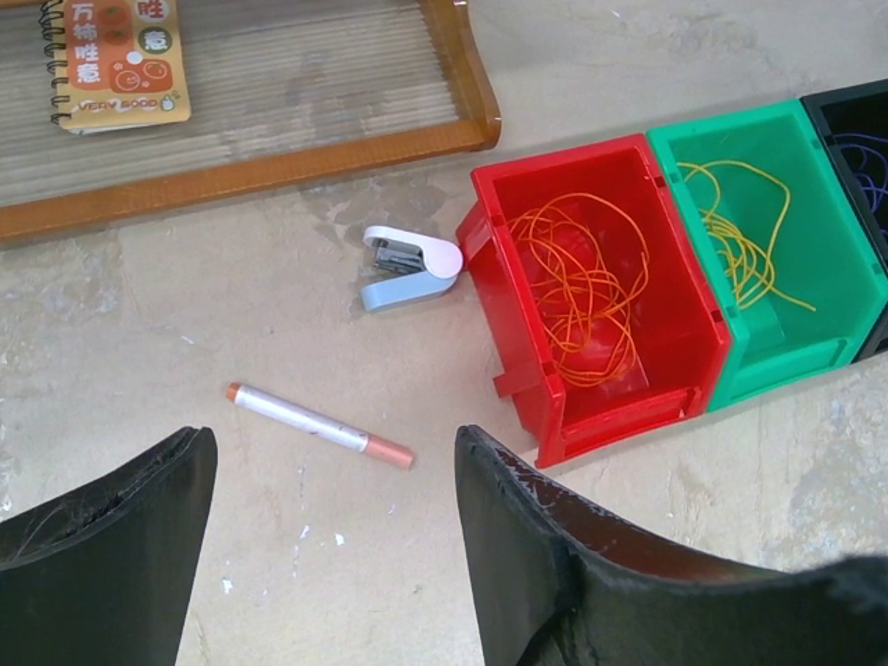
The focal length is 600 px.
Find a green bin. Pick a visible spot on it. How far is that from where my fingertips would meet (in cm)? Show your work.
Where the fingertips would meet: pixel (332, 439), depth ≈ 14.8 cm
Green bin: pixel (794, 343), depth ≈ 43.1 cm
Ahead = object depth - fingertip depth = 43.1 - 14.8 = 28.3 cm
Right of the fingertips ≈ 32.2 cm
Down from the fingertips ≈ -2.2 cm
Straight-line distance = sqrt(ahead^2 + right^2 + down^2) = sqrt(28.3^2 + 32.2^2 + (-2.2)^2) = 42.9 cm
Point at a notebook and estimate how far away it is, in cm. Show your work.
Location: (115, 49)
Opposite edges: (49, 69), (181, 53)
Span in the image = sqrt((181 - 49)^2 + (69 - 53)^2) = 133 px
Actual span ≈ 8.4 cm
Distance from the camera = focal length * actual span / span in the image = 600 * 8.4 / 133 = 37.9 cm
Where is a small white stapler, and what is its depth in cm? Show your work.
Location: (422, 257)
Opposite edges: (410, 302), (414, 234)
Span in the image = sqrt((414 - 410)^2 + (302 - 234)^2) = 68 px
Actual span ≈ 4.5 cm
Distance from the camera = focal length * actual span / span in the image = 600 * 4.5 / 68 = 39.7 cm
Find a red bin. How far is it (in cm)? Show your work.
Location: (577, 416)
Opposite edges: (543, 155), (637, 433)
Span in the image = sqrt((637 - 543)^2 + (433 - 155)^2) = 293 px
Actual span ≈ 18.1 cm
Distance from the camera = focal length * actual span / span in the image = 600 * 18.1 / 293 = 37.1 cm
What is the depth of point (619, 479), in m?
0.401
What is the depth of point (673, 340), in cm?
38.0
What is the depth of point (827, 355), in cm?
39.9
